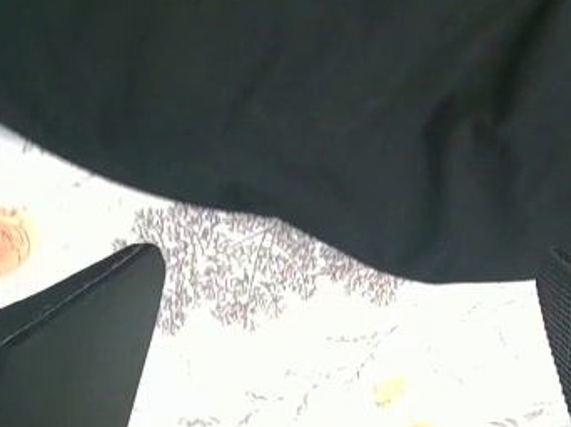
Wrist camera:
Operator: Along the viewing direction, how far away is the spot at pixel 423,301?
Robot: approx. 11.8 in
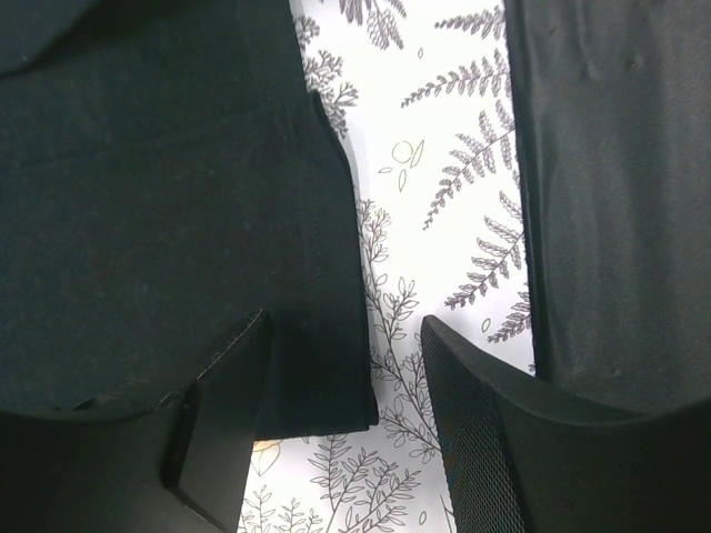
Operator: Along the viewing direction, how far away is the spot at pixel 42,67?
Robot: approx. 6.3 in
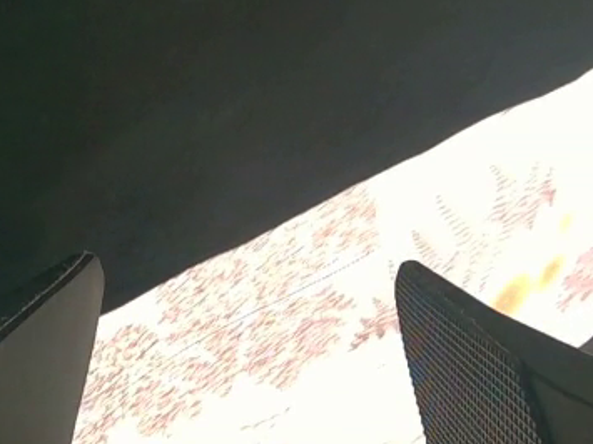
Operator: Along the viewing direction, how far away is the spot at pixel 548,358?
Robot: approx. 3.6 in
